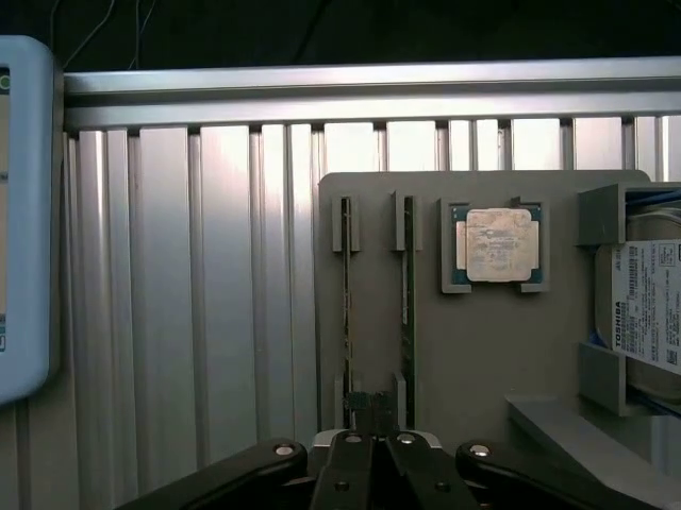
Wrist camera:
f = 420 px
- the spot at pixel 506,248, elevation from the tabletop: 0.021 m.
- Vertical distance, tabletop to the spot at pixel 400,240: 0.027 m.
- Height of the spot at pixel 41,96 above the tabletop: 0.032 m.
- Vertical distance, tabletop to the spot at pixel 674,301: 0.075 m.
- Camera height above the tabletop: 0.268 m.
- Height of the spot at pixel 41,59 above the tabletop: 0.031 m.
